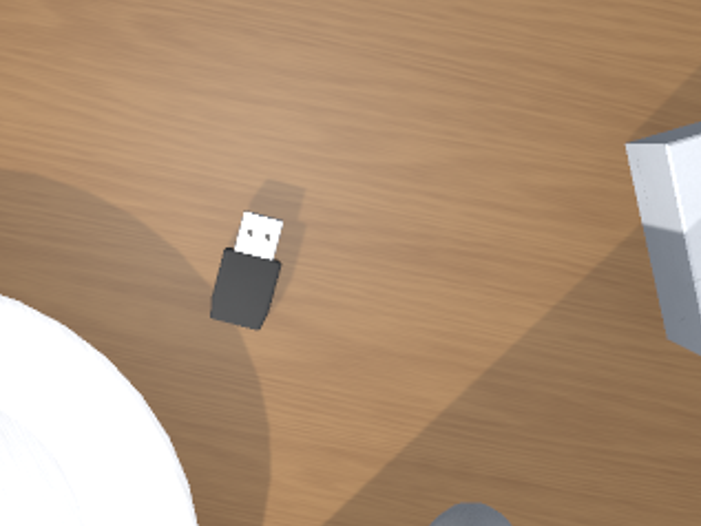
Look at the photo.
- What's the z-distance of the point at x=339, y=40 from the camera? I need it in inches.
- 10.8 in
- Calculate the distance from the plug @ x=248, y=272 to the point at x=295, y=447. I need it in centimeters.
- 5.9 cm
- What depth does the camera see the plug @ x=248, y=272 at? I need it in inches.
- 10.8 in
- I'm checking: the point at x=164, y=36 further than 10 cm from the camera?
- yes
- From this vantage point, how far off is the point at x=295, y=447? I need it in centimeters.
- 29.0 cm
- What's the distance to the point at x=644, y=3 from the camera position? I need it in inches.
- 11.1 in
